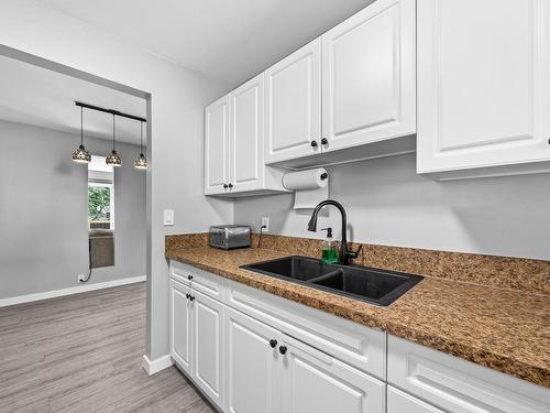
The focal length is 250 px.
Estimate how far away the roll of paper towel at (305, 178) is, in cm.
158.9
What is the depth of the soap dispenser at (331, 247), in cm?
152.5
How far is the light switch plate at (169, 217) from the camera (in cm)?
200.4
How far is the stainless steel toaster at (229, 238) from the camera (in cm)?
205.3
